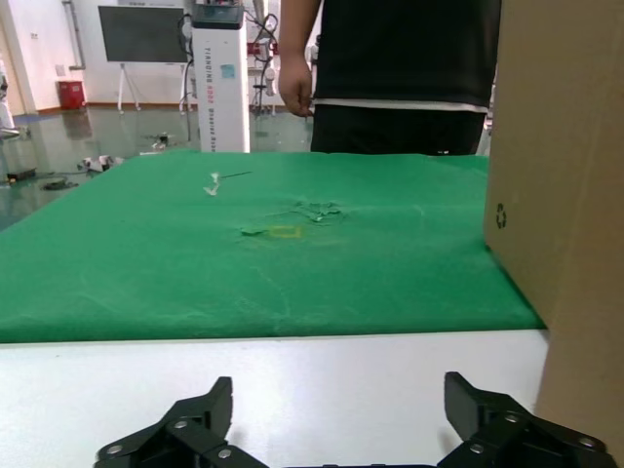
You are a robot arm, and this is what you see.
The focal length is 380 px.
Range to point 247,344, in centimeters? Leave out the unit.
27.1
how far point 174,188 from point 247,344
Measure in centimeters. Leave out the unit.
37.8
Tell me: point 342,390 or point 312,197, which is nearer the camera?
point 342,390
